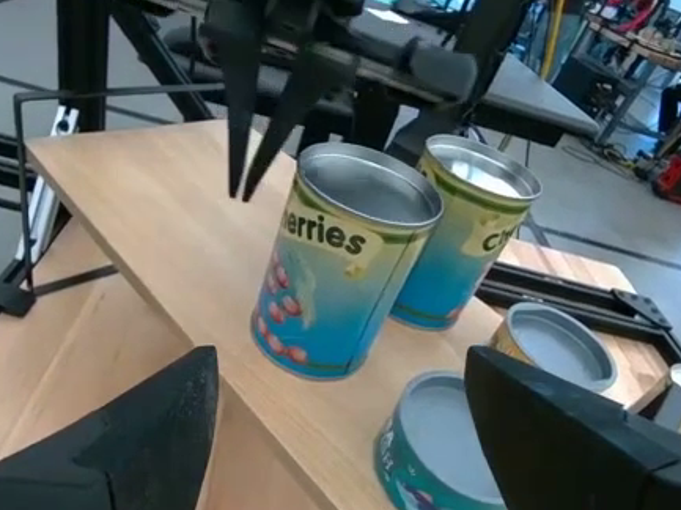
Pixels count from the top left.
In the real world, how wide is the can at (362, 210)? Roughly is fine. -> around 60 millimeters
